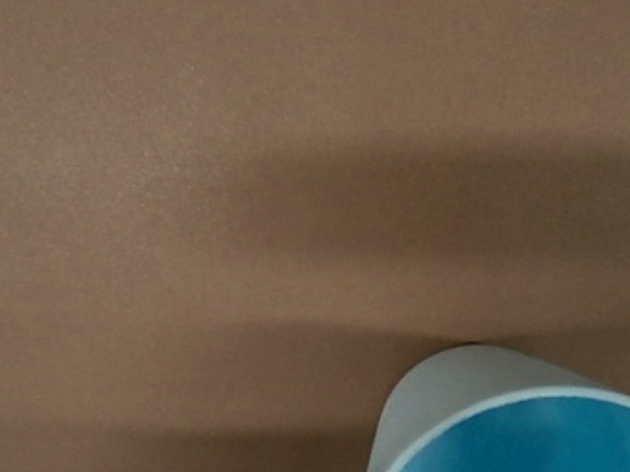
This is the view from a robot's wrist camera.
> How far back from the lens is pixel (265, 81)?
1: 32 cm
2: 21 cm
2
> What's the camera's distance to pixel (615, 218)?
1: 10 cm
2: 21 cm
2
> Tell me the distance from the viewpoint to pixel (250, 214).
1: 12 cm
2: 21 cm
2
> how far between pixel (235, 90) and pixel (615, 218)
1: 5 cm
2: 11 cm
3: 2 cm
4: 25 cm
2
> Distance between pixel (250, 214) and pixel (265, 81) please
1: 4 cm
2: 1 cm
3: 7 cm
4: 2 cm
1
> I want to know how far pixel (235, 90) is from the camera.
1: 13 cm
2: 21 cm
2
> From this vantage point, how far off is pixel (514, 154)?
1: 13 cm
2: 33 cm
3: 8 cm
4: 21 cm
4
